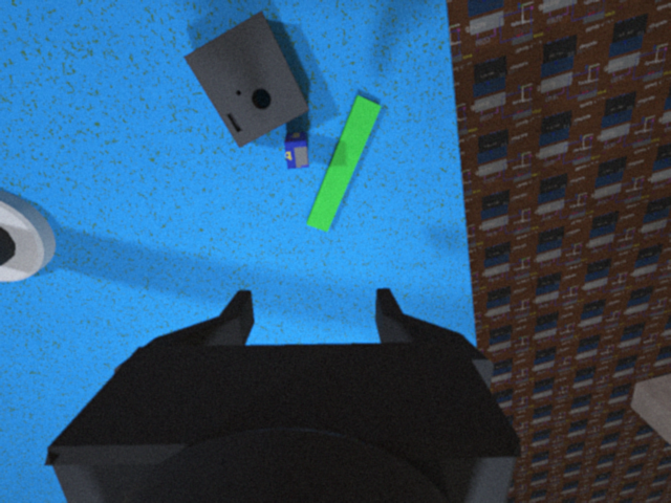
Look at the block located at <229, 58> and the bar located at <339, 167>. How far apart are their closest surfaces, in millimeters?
36
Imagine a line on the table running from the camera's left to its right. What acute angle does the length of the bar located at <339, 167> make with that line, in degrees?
67
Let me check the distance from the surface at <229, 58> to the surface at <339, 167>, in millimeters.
126
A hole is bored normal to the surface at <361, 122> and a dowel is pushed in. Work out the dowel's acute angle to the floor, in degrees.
90
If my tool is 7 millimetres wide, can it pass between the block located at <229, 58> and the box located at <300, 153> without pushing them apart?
yes
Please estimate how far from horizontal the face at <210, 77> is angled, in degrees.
0
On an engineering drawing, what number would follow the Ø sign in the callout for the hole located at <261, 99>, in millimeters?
15
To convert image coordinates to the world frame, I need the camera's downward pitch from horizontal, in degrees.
63
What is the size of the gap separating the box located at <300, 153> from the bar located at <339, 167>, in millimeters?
23
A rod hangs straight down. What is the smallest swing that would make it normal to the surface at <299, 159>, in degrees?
0
